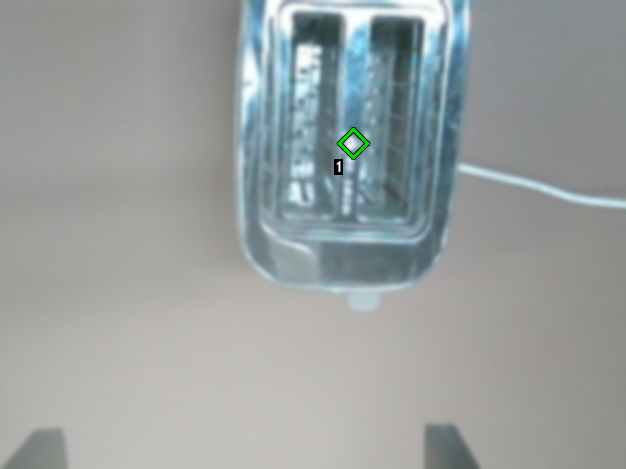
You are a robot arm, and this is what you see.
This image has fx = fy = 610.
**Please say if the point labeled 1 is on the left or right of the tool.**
Right, as far as I can tell.

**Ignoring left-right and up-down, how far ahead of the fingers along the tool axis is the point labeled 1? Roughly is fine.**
Looks like 26 cm.

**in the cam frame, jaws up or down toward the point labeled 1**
Go up to aim at the point labeled 1.

